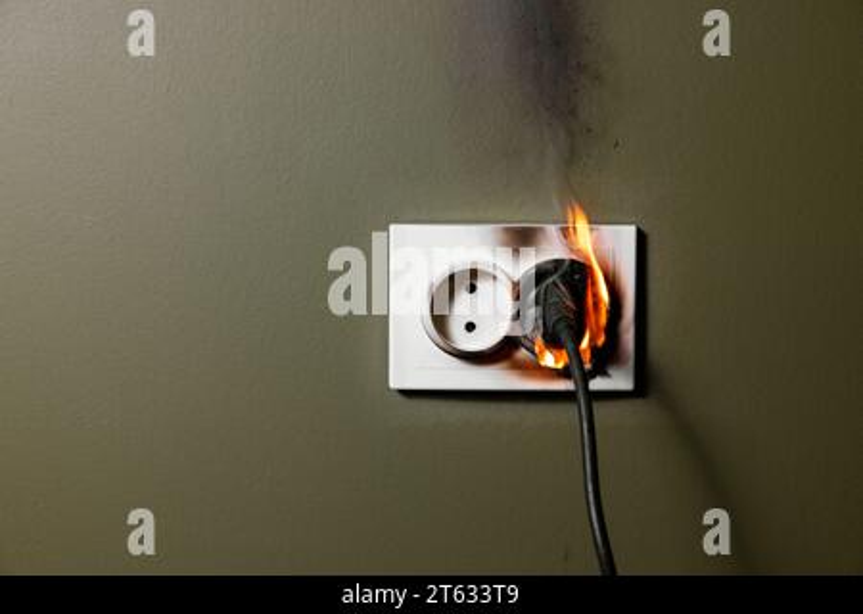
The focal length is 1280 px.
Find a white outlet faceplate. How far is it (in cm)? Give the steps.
Location: (513, 263)
Endpoints: (390, 309), (635, 298)
Apparent size = √((635 - 390)² + (309 - 298)²) = 245 px
Actual size ≈ 12.1 cm
Distance from the camera = focal length · actual size / apparent size = 1280 · 12.1 / 245 = 63.2 cm
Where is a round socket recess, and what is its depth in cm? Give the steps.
Location: (470, 311)
Endpoints: (442, 348), (503, 271)
Apparent size = √((503 - 442)² + (348 - 271)²) = 98 px
Actual size ≈ 4.8 cm
Distance from the camera = focal length · actual size / apparent size = 1280 · 4.8 / 98 = 62.7 cm
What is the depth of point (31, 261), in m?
0.645
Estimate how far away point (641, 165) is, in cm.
63.2
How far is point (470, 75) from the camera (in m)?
0.634
